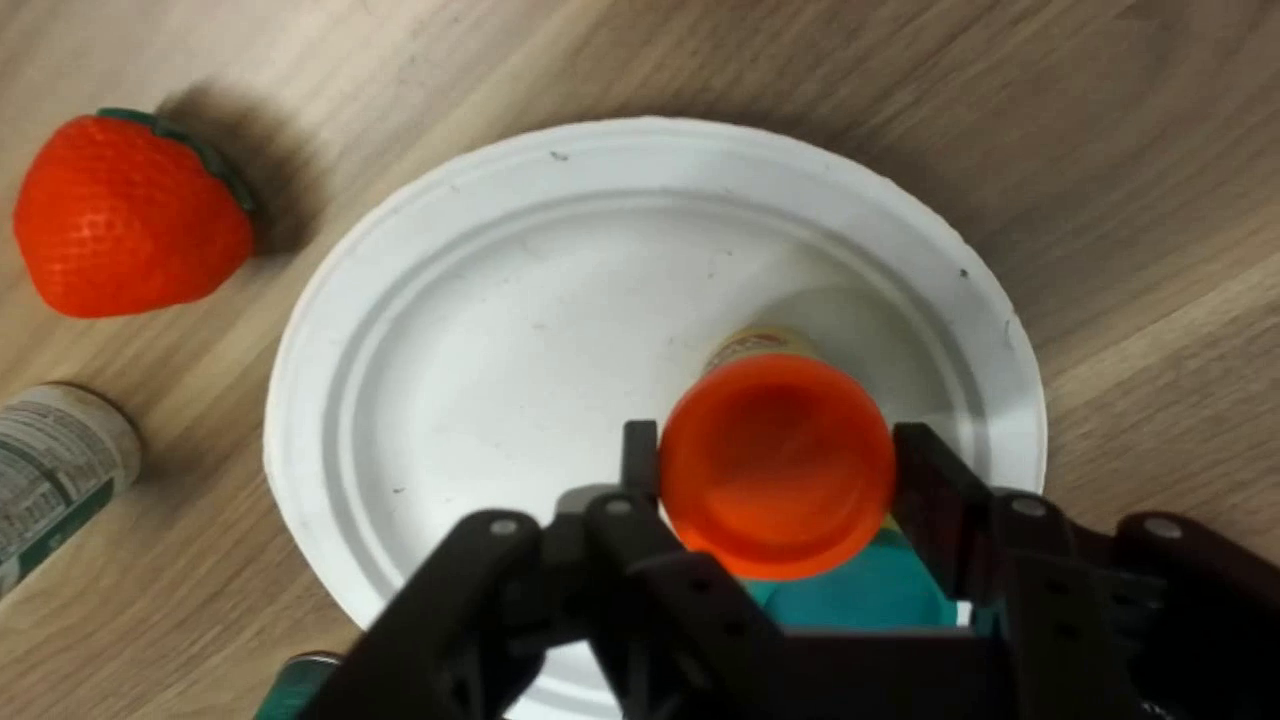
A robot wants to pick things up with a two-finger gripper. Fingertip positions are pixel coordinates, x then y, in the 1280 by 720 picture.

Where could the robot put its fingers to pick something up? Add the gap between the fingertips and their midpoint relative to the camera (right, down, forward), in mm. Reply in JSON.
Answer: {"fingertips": [[76, 63], [253, 318]], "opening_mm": 68, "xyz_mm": [-117, -40, 182]}

